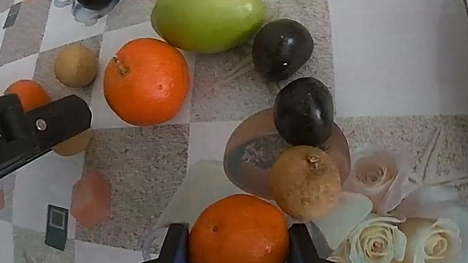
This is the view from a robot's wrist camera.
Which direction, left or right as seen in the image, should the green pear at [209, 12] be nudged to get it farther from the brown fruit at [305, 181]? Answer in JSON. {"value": "left"}
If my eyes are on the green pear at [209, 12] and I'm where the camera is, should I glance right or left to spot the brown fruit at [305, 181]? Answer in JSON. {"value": "right"}
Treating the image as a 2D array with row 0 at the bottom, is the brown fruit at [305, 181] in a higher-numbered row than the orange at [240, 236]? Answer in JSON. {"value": "yes"}
